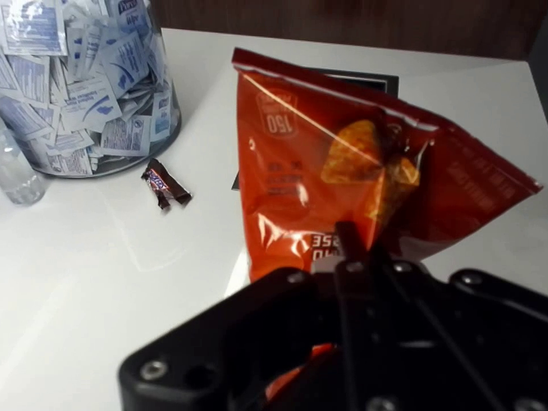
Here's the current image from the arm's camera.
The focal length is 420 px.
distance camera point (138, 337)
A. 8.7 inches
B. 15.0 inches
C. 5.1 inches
B
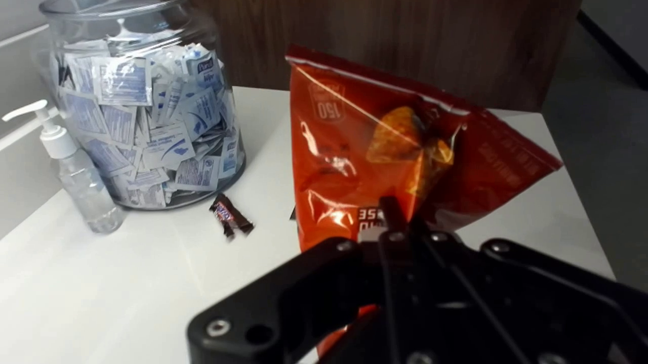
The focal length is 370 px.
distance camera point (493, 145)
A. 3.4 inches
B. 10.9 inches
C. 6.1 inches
C
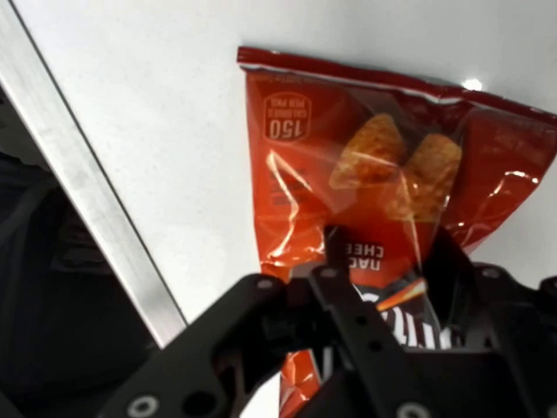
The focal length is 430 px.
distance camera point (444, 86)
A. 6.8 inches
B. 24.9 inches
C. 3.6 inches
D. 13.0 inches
A
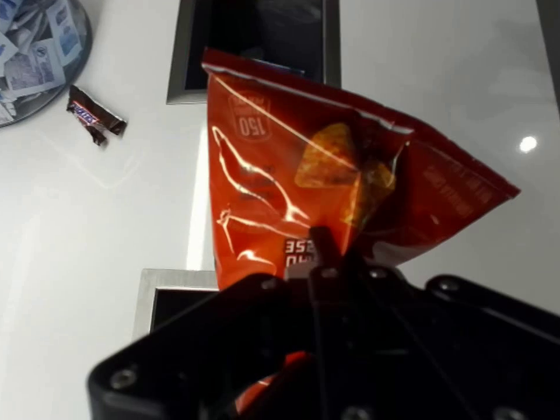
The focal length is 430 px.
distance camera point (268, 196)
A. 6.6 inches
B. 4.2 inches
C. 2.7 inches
A
